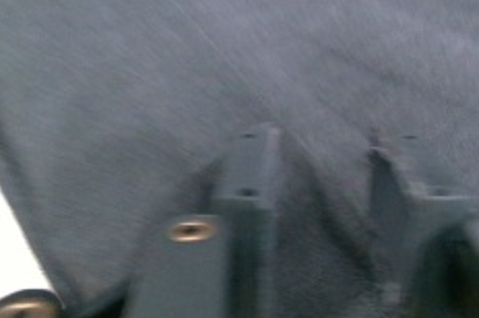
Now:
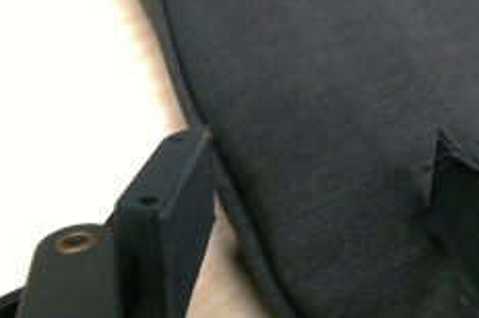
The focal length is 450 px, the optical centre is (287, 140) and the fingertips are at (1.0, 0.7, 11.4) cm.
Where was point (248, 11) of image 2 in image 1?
[29, 1]
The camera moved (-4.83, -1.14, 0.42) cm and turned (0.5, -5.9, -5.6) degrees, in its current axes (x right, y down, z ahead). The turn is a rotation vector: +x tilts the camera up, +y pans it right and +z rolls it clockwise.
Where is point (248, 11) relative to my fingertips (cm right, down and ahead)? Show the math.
Match in image 1: (29, 1)
Lens distortion: small
Without the rotation = (29, 1) rotated by (-0.5, 5.9, 5.6) degrees = (101, -9)
Shift in x = 101 - 248 = -147 px
Pixels from centre = 101 - 287 = -186 px
Depth = (focal length * move right - pixels from centre * move ahead) / shift = (450 * (-4.83) - (-186) * 0.42) / (-147) = (-2173.5 - (-78.12)) / (-147) = -2095.38 / (-147) = 14.3 cm
Right of the camera = (x - centre x) * depth / focal length = (248 - 287) * 14.3 / 450 = -1.2 cm
Down from the camera = (y - centre y) * depth / focal length = (11 - 140) * 14.3 / 450 = -4.1 cm
Offset = (right, down, depth) - fingertips = (-1.2, -4.1, 14.3) - (1.0, 0.7, 11.4) = (-2.2, -4.8, 2.9) cm
Would closing now pinch that exact spot? no
